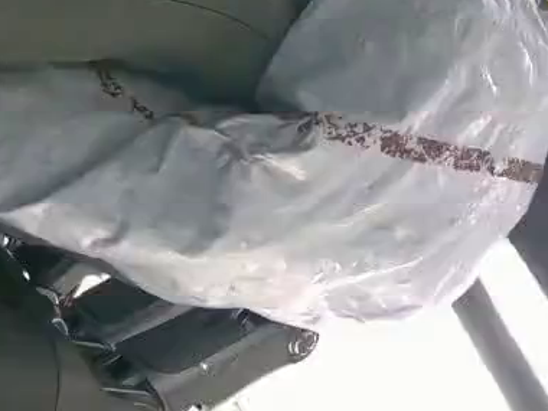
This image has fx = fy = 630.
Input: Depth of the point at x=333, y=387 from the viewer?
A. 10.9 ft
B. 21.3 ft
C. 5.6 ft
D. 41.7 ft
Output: A
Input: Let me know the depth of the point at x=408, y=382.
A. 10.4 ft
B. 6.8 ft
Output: A
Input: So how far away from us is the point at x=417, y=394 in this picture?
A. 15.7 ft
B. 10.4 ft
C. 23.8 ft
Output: B
